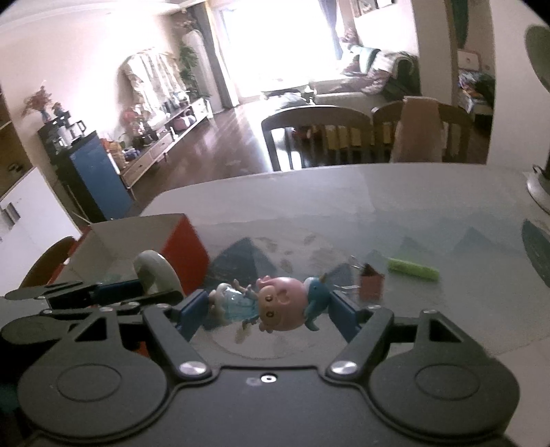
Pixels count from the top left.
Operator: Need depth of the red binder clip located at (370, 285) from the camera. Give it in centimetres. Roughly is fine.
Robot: The depth is 30 centimetres.
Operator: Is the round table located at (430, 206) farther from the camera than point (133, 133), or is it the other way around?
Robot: Probably point (133, 133).
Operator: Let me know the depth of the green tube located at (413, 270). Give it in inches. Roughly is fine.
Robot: Somewhere near 13 inches.
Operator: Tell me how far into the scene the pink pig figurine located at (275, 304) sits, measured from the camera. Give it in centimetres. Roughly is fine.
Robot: 13 centimetres, roughly.
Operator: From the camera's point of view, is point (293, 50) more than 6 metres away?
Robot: no
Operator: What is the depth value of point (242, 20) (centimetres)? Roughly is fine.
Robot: Depth: 334 centimetres.
